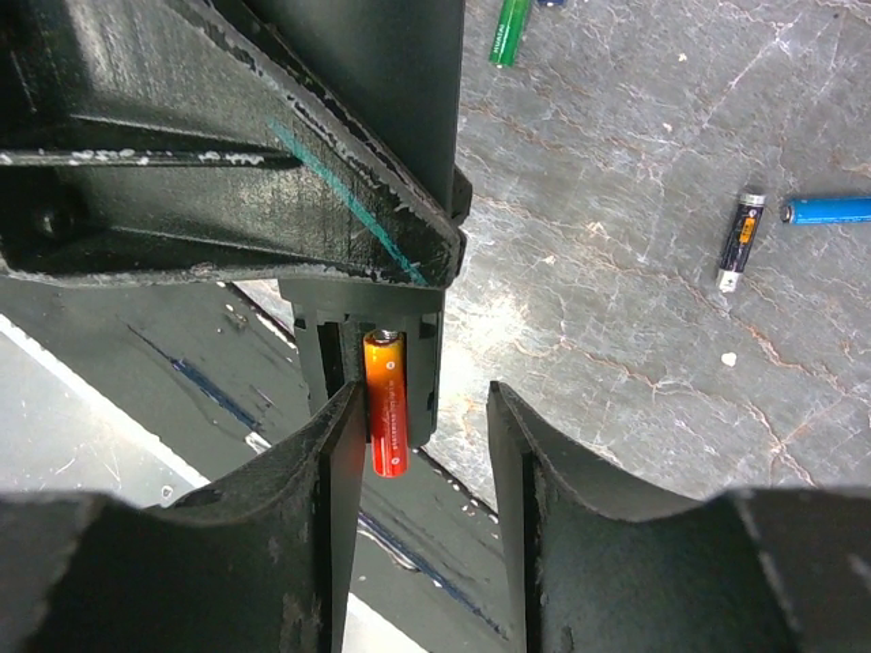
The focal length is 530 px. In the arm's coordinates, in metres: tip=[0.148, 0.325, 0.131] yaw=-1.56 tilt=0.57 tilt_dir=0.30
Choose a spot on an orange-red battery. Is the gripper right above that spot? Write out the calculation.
Orange-red battery: at (383, 346)
Spot straight below the gripper: (425, 392)
Gap right in the image ≈ -0.008 m
Gap up in the image ≈ 0.019 m
Image right, in the arm's axes = (cos(yaw), sin(yaw)) = (cos(-1.56), sin(-1.56)) = (0.011, -1.000)
Image up, in the arm's axes = (-sin(yaw), cos(yaw)) = (1.000, 0.011)
Move = gap right × image right + gap up × image up = -0.008 × (0.011, -1.000) + 0.019 × (1.000, 0.011) = (0.019, 0.008) m
Goal = tip + move = (0.148, 0.325) + (0.019, 0.008) = (0.167, 0.333) m
Distance to move = √(0.019² + 0.008²) = 0.021 m
Lined up (within 0.02 m)? 0.021 ≥ 0.02, so no
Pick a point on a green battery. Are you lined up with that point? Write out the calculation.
Green battery: at (509, 40)
Spot straight below the gripper: (425, 392)
Gap right in the image ≈ 0.016 m
Gap up in the image ≈ 0.105 m
Image right, in the arm's axes = (cos(yaw), sin(yaw)) = (cos(-1.56), sin(-1.56)) = (0.011, -1.000)
Image up, in the arm's axes = (-sin(yaw), cos(yaw)) = (1.000, 0.011)
Move = gap right × image right + gap up × image up = 0.016 × (0.011, -1.000) + 0.105 × (1.000, 0.011) = (0.105, -0.015) m
Goal = tip + move = (0.148, 0.325) + (0.105, -0.015) = (0.253, 0.310) m
Distance to move = √(0.105² + (-0.015)²) = 0.106 m
Lined up (within 0.02 m)? 0.106 ≥ 0.02, so no
